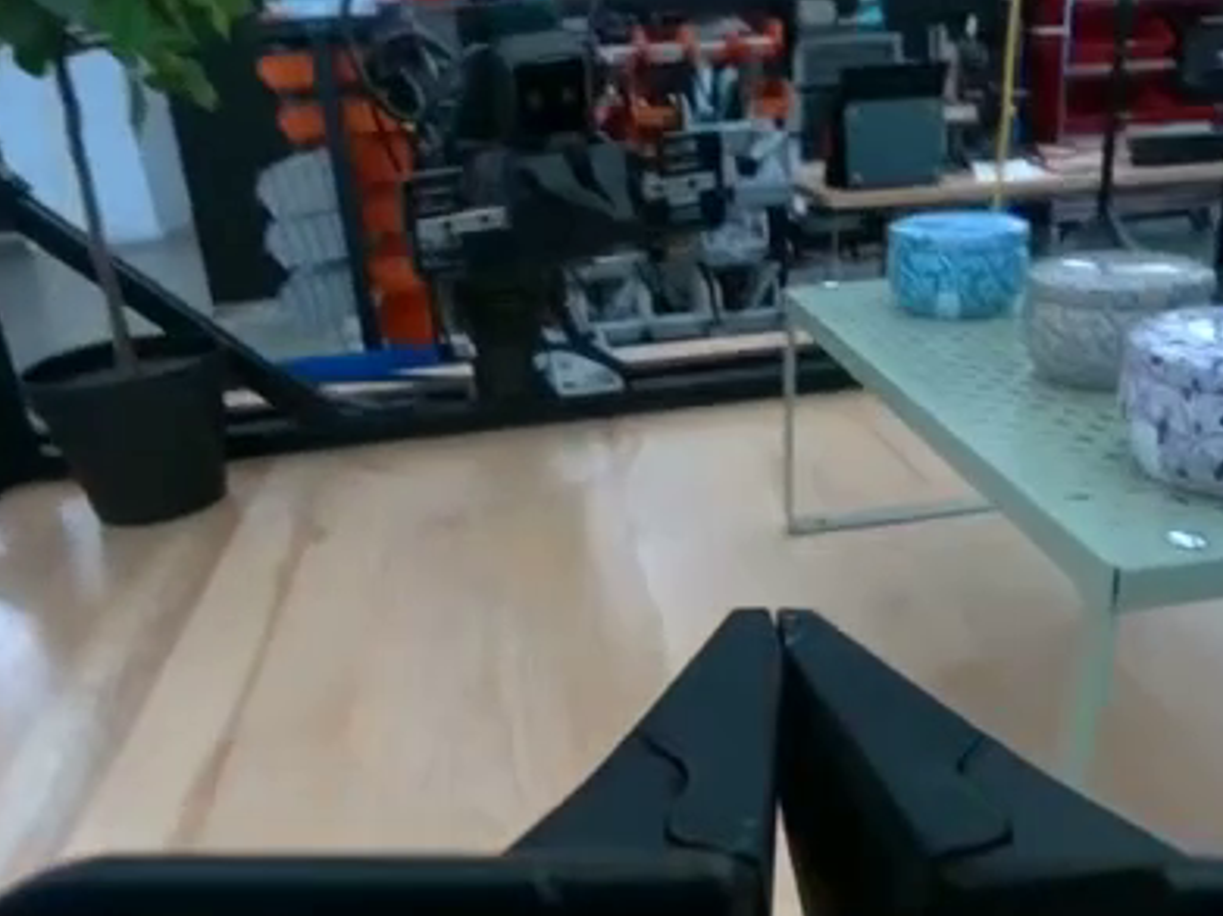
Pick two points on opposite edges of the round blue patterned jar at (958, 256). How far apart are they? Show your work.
Physical size ~ 4.6 cm
Opposite edges: (958, 214), (958, 317)
Size in the image = 317 - 214 = 103 px
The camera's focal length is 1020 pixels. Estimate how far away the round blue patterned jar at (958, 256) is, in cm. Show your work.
Depth = focal length * physical size / size in the image = 1020 * 4.6 / 103 = 45.6 cm
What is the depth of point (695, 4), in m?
1.354
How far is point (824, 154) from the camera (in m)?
2.451
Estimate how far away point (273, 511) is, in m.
0.648
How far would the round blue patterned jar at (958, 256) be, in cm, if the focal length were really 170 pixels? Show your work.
Depth = focal length * physical size / size in the image = 170 * 4.6 / 103 = 7.6 cm
